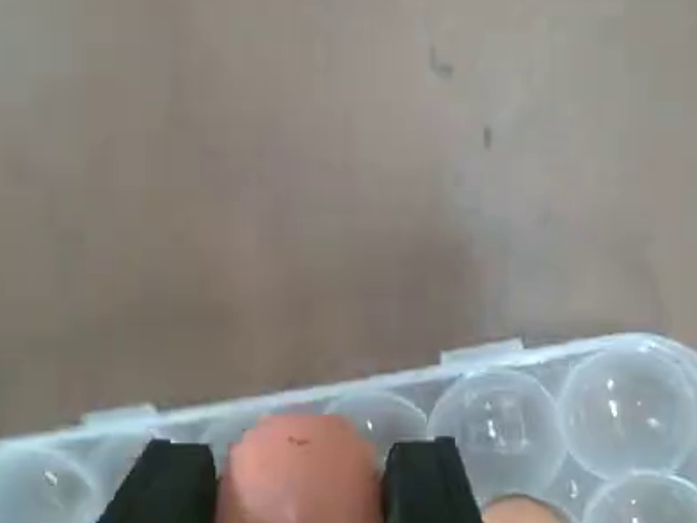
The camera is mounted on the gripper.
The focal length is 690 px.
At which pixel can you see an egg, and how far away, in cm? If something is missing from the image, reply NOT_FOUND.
(294,500), 13 centimetres
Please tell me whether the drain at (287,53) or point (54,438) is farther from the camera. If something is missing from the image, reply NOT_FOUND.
NOT_FOUND
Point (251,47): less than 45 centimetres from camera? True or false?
True
